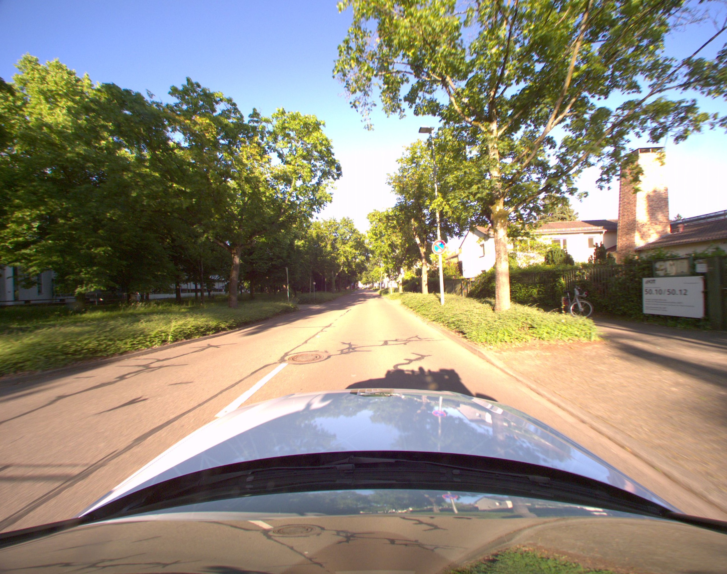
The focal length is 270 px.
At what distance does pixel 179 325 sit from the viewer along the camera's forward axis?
9381 millimetres

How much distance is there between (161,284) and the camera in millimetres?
18509

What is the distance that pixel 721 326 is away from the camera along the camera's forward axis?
20.2ft

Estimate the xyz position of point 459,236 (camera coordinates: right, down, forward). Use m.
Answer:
(6.01, -3.23, 18.02)

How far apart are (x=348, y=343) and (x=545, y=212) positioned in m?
7.53

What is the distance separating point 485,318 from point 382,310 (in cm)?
1023

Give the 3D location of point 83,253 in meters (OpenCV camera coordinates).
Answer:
(-15.35, -1.71, 14.65)

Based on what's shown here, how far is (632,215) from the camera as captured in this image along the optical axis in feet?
84.7

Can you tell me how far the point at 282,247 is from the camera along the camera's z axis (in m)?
30.7

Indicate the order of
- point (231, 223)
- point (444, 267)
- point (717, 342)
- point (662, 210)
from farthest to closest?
point (444, 267)
point (662, 210)
point (231, 223)
point (717, 342)

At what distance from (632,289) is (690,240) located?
21.2 m

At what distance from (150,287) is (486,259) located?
30139mm

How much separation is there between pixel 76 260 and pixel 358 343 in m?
16.8

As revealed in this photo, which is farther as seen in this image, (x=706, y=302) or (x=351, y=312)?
(x=351, y=312)

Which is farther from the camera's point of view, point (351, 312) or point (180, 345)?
point (351, 312)

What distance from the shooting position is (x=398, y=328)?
31.4ft

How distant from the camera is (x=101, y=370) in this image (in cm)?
631

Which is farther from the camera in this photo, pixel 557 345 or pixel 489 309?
pixel 489 309

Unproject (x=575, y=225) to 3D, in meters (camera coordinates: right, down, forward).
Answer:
(23.53, -6.78, 30.99)

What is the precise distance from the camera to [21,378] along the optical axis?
5757 millimetres

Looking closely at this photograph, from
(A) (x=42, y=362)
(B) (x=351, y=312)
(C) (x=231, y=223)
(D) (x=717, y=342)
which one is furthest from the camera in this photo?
(B) (x=351, y=312)

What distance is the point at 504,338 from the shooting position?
623 cm

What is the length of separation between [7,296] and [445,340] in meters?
58.9
